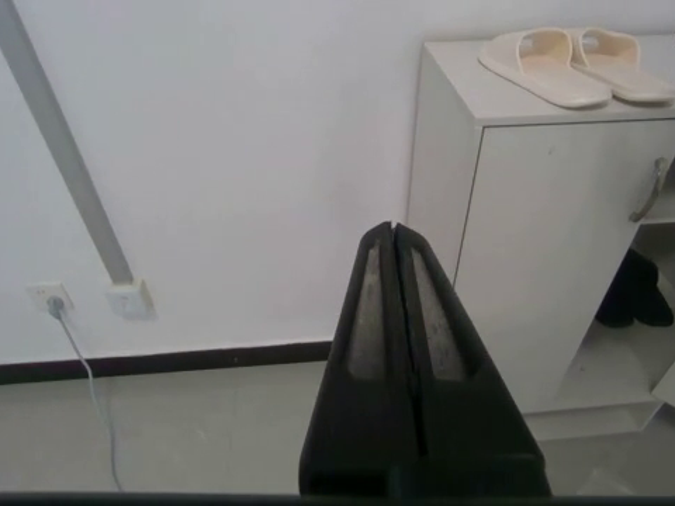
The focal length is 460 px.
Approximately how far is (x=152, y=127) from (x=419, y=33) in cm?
39.9

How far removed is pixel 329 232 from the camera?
806 millimetres

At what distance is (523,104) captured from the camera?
44.3cm

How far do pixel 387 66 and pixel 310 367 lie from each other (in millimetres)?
634

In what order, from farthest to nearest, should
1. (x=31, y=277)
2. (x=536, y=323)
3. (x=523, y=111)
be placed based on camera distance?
(x=31, y=277)
(x=536, y=323)
(x=523, y=111)

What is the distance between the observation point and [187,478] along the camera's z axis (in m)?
0.849

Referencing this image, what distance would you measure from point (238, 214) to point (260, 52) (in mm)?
261

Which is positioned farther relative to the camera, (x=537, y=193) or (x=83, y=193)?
(x=83, y=193)

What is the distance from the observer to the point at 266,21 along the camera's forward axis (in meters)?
0.601

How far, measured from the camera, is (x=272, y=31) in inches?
23.96

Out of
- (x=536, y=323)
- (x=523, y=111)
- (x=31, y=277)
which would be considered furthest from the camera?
(x=31, y=277)

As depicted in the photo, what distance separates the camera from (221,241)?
799 mm

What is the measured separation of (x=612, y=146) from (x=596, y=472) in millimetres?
700

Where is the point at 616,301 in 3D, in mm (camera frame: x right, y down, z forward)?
(454, 79, 725)

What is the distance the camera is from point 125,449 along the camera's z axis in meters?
0.885

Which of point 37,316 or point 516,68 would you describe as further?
point 37,316

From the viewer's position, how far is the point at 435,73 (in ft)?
1.825

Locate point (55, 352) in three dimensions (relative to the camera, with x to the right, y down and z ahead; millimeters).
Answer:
(-566, 200, 931)

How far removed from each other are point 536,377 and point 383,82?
52.2 cm

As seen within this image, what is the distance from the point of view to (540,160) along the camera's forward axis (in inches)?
18.00

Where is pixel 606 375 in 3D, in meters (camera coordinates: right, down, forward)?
(0.514, 0.235, 0.848)

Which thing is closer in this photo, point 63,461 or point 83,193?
point 83,193

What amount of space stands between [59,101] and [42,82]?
0.029 meters
